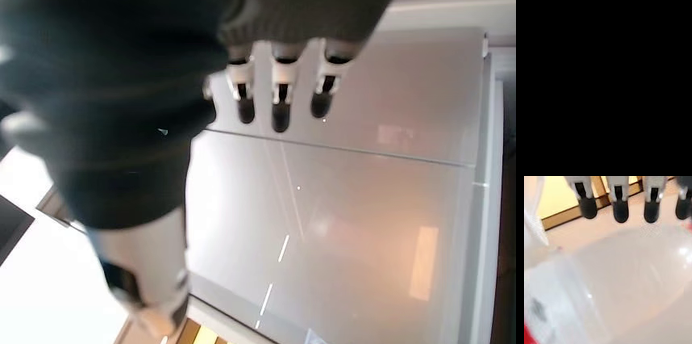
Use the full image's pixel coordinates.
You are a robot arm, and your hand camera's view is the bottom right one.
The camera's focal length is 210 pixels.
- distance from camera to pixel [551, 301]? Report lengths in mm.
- 119 millimetres from the camera.
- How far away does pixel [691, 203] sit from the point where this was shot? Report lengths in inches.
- Maybe 5.7 inches.
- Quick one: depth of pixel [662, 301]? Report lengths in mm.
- Roughly 129 millimetres from the viewpoint.
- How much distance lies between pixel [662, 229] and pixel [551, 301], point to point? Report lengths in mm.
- Straight line: 83 millimetres.
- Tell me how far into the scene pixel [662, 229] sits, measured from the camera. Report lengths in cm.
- 14.6 centimetres or so.
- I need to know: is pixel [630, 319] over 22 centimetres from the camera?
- No.
